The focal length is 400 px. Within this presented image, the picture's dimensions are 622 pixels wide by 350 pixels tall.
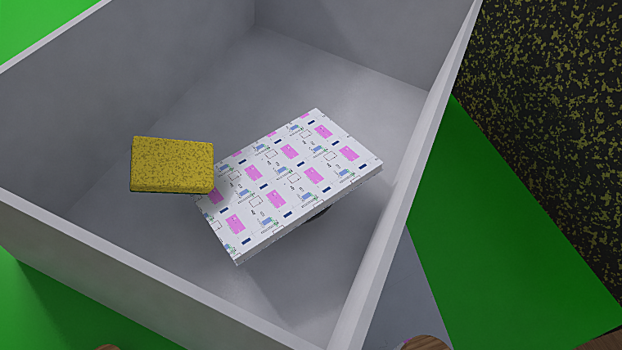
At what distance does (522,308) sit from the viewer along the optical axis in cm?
54.1

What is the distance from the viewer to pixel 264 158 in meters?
0.550

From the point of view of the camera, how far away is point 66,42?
1.405 ft

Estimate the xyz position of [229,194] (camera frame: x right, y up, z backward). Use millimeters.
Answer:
(-105, -25, -515)

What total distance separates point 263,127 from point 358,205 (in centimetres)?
20.7

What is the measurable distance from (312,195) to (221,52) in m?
0.400

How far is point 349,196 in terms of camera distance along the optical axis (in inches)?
23.96

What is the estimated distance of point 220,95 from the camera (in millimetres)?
699

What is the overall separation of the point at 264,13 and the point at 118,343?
63.6cm

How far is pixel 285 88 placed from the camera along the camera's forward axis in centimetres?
73.1

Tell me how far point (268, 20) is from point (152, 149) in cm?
45.3

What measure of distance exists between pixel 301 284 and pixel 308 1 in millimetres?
518

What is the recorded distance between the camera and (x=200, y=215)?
557 millimetres

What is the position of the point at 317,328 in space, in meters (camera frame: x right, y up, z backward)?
(0.008, -0.188, -0.487)

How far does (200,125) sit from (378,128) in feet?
0.987

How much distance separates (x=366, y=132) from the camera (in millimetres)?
693

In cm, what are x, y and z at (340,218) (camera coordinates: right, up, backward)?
(4.3, -6.4, -58.4)

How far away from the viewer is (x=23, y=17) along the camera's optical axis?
757mm
